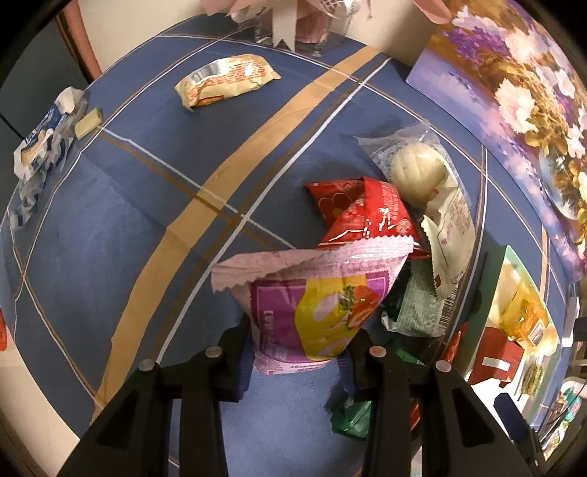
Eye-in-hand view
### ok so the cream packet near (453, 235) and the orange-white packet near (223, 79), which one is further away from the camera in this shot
The orange-white packet

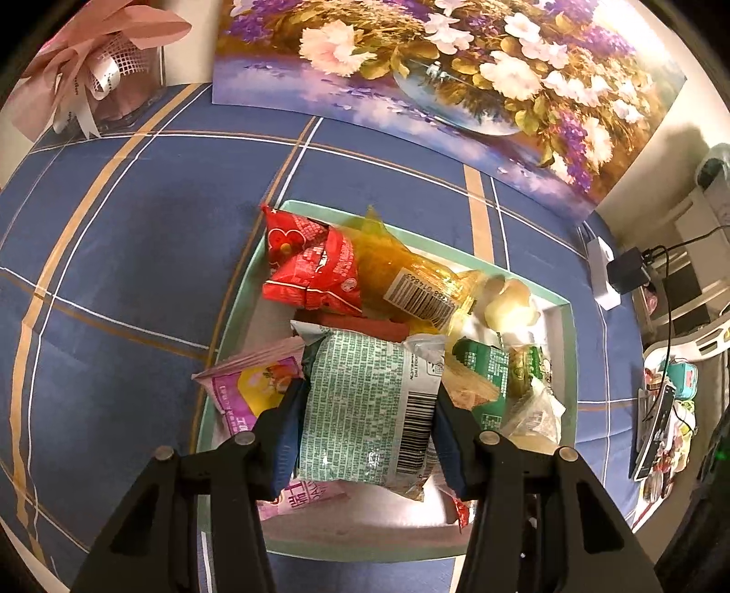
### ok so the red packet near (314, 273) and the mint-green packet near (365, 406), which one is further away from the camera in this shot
The red packet

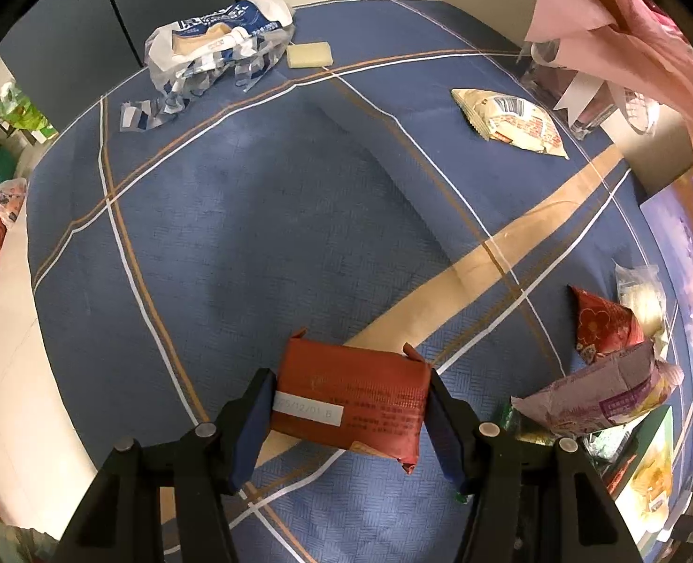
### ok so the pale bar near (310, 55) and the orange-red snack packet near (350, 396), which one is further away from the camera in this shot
The pale bar

